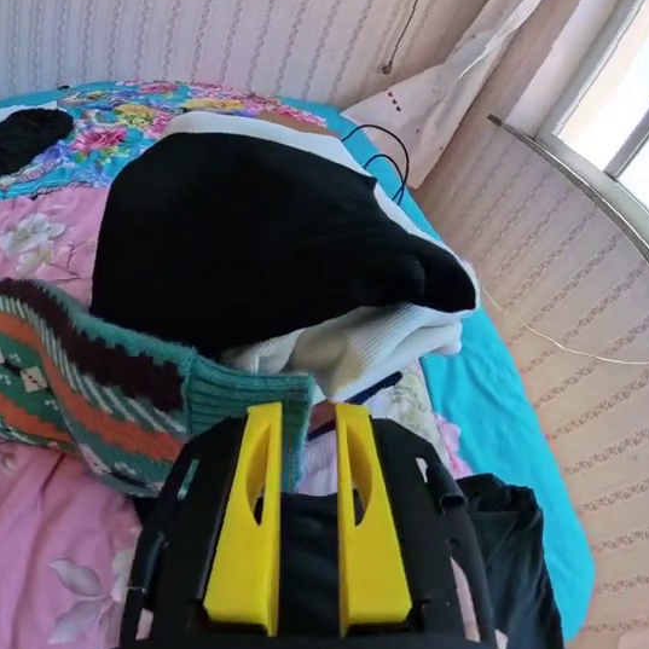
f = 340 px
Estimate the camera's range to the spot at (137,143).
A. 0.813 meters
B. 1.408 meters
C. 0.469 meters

A

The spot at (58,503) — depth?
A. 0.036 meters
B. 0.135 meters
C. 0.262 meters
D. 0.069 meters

C

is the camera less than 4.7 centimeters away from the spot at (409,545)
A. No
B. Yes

A

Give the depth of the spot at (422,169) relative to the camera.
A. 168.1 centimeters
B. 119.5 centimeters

A

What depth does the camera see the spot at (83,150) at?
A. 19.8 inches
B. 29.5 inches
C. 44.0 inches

B

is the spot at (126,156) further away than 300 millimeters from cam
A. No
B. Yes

B

